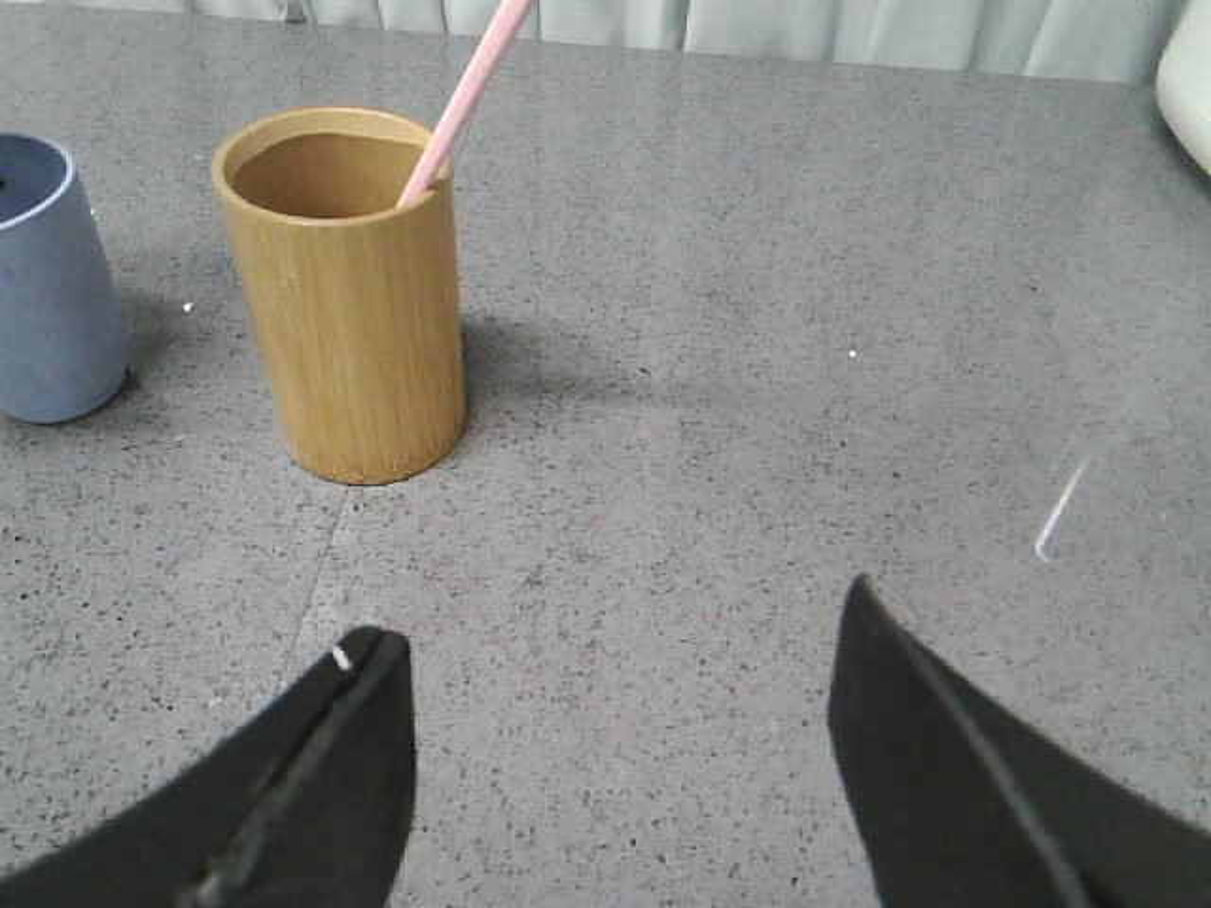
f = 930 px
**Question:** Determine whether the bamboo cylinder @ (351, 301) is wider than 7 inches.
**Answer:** No.

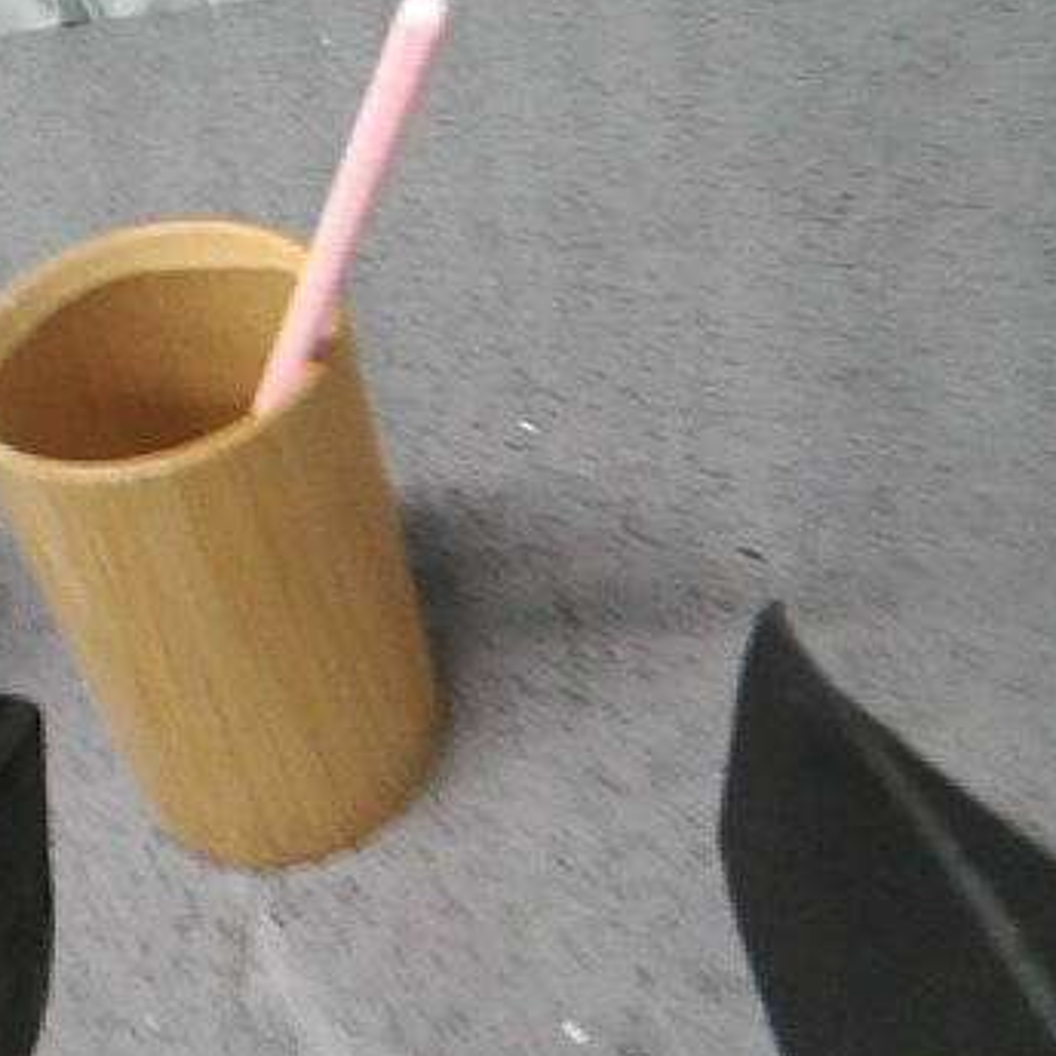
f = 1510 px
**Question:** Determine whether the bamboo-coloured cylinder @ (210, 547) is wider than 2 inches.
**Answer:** Yes.

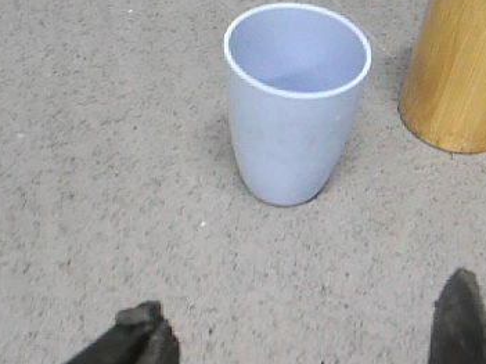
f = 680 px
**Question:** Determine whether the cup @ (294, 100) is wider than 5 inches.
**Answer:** No.

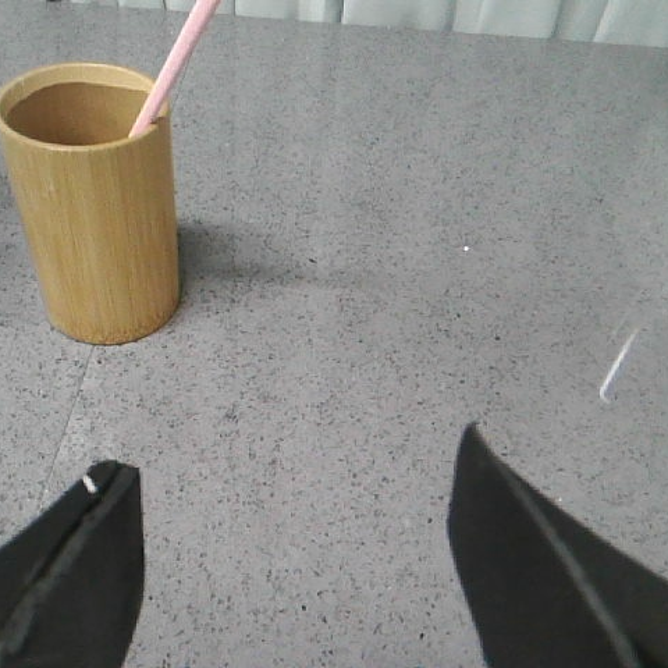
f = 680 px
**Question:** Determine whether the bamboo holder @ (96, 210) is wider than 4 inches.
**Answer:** No.

